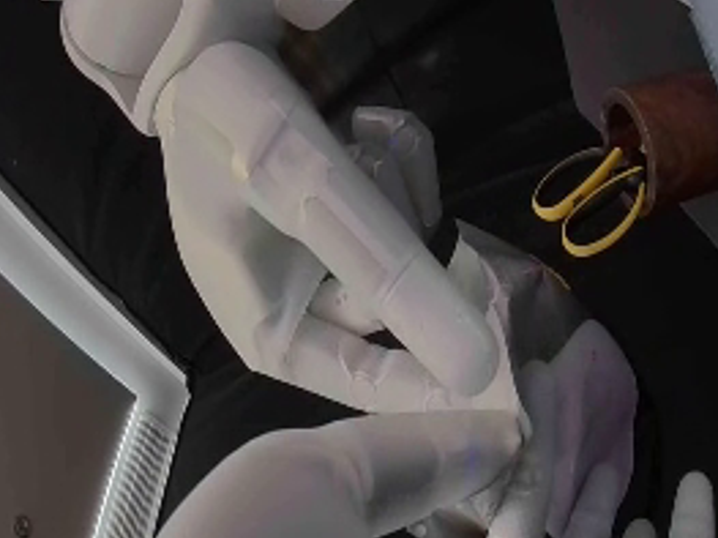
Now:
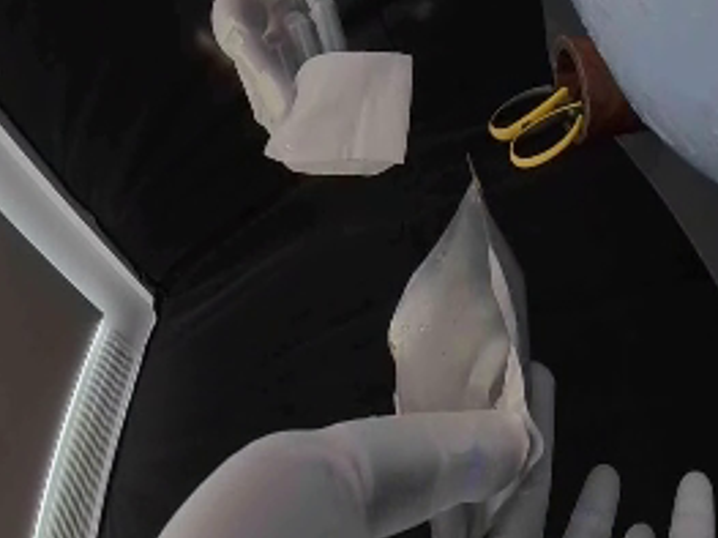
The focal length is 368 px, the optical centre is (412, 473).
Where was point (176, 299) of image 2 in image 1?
[209, 376]
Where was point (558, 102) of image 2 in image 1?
[612, 168]
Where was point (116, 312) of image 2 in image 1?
[149, 393]
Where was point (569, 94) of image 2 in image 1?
[624, 156]
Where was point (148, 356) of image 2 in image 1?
[184, 435]
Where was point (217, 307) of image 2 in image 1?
[249, 386]
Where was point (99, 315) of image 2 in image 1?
[132, 397]
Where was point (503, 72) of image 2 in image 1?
[524, 115]
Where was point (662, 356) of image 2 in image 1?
out of view
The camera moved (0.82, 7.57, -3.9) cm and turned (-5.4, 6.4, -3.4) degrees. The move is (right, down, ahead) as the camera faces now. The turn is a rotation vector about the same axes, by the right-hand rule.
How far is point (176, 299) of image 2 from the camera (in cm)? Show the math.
Same point in image 1: (209, 376)
Lens distortion: too large to triangulate
Estimated depth ≈ 126.4 cm
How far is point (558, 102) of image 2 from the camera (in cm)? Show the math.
Same point in image 1: (612, 168)
Lens distortion: too large to triangulate
Estimated depth ≈ 27.3 cm
